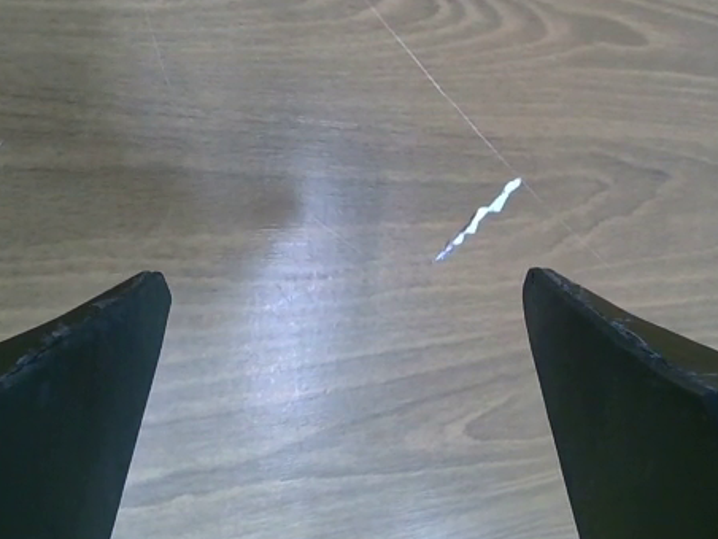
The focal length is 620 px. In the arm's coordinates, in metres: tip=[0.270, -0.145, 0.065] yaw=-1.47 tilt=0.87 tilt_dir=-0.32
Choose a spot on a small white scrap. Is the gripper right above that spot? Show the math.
Small white scrap: at (501, 201)
Spot straight below the gripper: (264, 240)
Gap right in the picture ≈ 0.097 m
Gap up in the picture ≈ 0.007 m
Picture right, in the arm's axes = (cos(yaw), sin(yaw)) = (cos(-1.47), sin(-1.47)) = (0.101, -0.995)
Picture up, in the arm's axes = (-sin(yaw), cos(yaw)) = (0.995, 0.101)
Move = gap right × picture right + gap up × picture up = 0.097 × (0.101, -0.995) + 0.007 × (0.995, 0.101) = (0.017, -0.096) m
Target = tip + move = (0.270, -0.145) + (0.017, -0.096) = (0.287, -0.241) m
Distance to move = √(0.017² + (-0.096)²) = 0.097 m
Lined up (within 0.02 m)? 0.097 ≥ 0.02, so no
